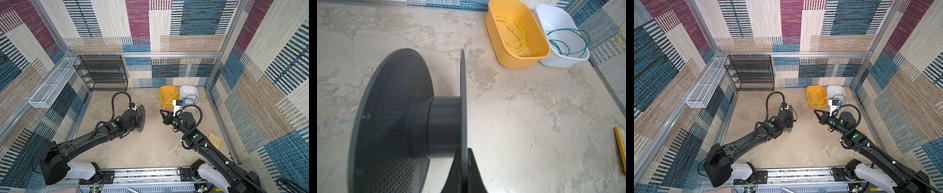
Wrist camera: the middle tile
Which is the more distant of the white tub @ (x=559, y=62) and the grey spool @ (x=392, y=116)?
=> the white tub
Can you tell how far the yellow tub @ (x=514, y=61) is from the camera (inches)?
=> roughly 12.5in
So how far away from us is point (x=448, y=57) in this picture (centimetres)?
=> roughly 33.2cm
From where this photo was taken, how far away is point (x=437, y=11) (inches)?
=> roughly 15.6in
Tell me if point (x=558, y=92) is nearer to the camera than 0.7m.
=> yes
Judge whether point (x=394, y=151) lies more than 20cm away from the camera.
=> no
